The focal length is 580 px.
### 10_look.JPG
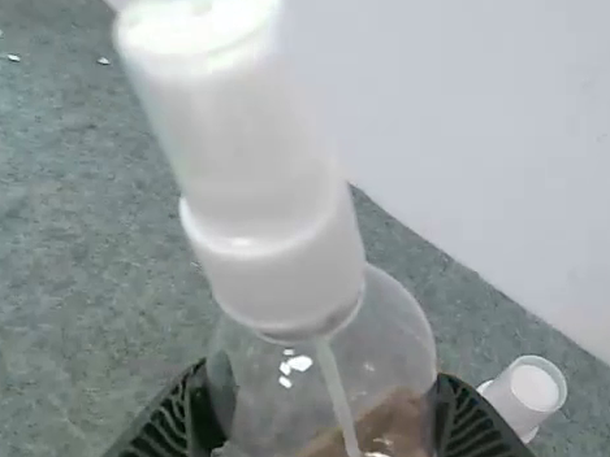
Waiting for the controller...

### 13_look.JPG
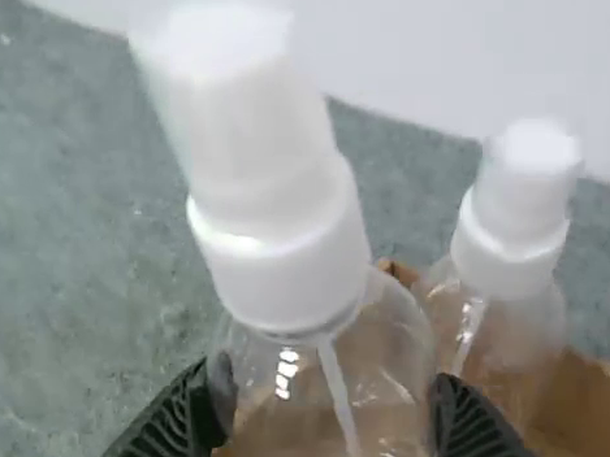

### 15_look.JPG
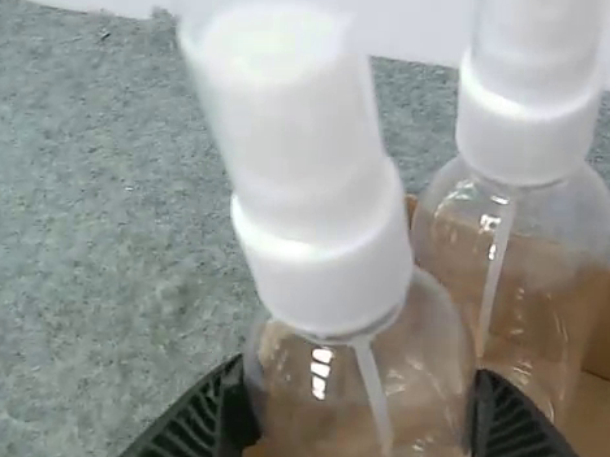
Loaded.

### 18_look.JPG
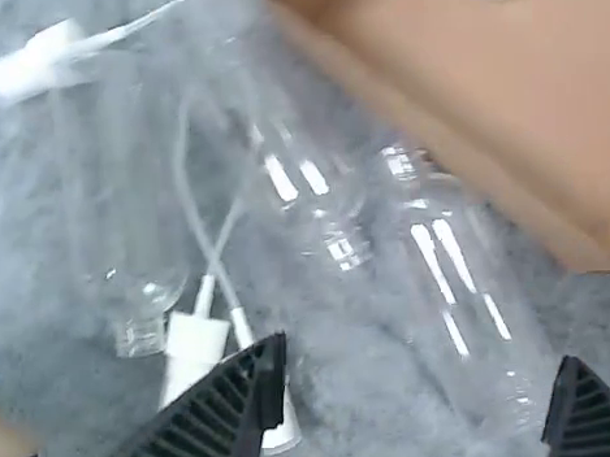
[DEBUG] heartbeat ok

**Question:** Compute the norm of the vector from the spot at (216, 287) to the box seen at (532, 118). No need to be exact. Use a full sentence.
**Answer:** Measured in 3D, the distance from the spot at (216, 287) to the box seen at (532, 118) is 147 mm.

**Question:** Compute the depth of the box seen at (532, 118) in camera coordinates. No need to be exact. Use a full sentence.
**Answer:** Measured from the camera, the box seen at (532, 118) is 235 mm away.

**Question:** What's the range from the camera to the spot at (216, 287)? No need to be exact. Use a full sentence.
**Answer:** The camera sees the spot at (216, 287) at a depth of 245 mm.

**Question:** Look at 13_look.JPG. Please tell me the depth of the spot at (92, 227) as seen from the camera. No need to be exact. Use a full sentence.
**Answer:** From where the picture was taken, the spot at (92, 227) is about 312 mm away.

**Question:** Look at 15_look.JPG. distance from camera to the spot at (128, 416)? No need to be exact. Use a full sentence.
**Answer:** Relative to the camera, the spot at (128, 416) sits at a depth of 205 mm.

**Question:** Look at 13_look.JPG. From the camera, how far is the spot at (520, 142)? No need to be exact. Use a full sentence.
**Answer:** From the look of it, the spot at (520, 142) is 109 mm from the camera.

